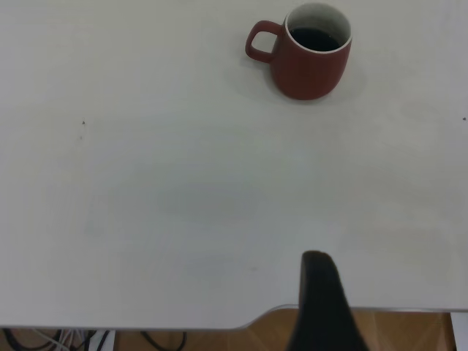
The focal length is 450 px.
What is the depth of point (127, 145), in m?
0.546
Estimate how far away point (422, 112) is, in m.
0.594
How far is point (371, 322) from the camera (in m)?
1.537
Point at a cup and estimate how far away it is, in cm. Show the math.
Location: (310, 65)
Edges: (271, 77), (342, 13)
Apparent span = √((342 − 271)² + (77 − 13)²) = 96 px
Real span ≈ 11.3 cm
Distance = focal length × real span / apparent span = 450 × 11.3 / 96 = 53.0 cm
